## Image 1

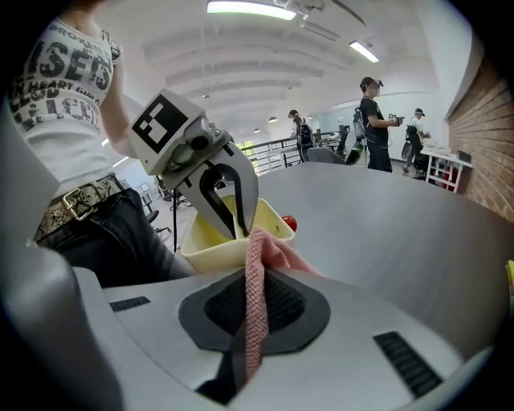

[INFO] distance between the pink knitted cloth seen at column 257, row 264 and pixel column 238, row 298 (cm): 2.8
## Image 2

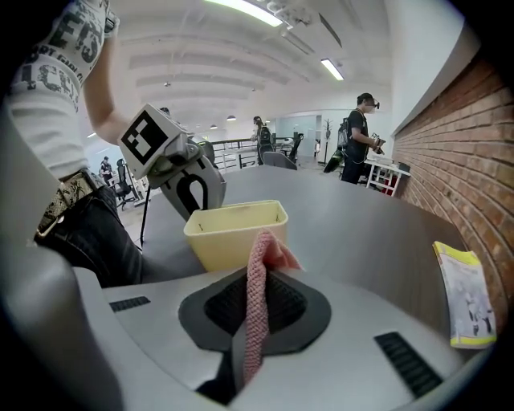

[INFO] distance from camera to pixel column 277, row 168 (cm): 84.9
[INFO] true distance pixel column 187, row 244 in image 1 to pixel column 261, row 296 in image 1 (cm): 8.6
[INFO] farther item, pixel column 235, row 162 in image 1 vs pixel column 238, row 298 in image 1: pixel column 235, row 162 in image 1
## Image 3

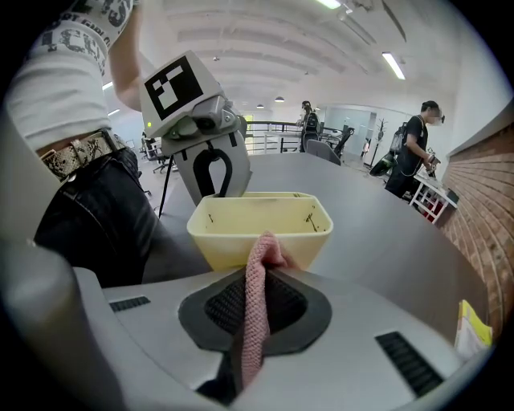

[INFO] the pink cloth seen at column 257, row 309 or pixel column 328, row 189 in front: pink cloth seen at column 257, row 309
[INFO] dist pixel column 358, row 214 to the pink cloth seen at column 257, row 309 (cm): 32.5
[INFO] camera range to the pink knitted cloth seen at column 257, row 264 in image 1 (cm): 8.5
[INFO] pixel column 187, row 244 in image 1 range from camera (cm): 10.9
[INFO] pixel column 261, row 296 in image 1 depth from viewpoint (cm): 7.6
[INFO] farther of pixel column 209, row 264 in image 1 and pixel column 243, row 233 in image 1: pixel column 243, row 233 in image 1
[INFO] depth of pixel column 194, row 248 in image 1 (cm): 11.8
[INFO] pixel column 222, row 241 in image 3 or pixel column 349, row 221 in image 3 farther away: pixel column 349, row 221 in image 3
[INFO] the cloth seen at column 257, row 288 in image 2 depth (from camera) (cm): 8.4
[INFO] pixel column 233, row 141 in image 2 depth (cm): 343.3
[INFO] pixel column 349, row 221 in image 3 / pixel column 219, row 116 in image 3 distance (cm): 31.4
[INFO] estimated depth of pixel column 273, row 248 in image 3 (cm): 9.4
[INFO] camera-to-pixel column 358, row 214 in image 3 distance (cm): 25.9
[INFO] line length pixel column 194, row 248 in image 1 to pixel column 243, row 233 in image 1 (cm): 5.7
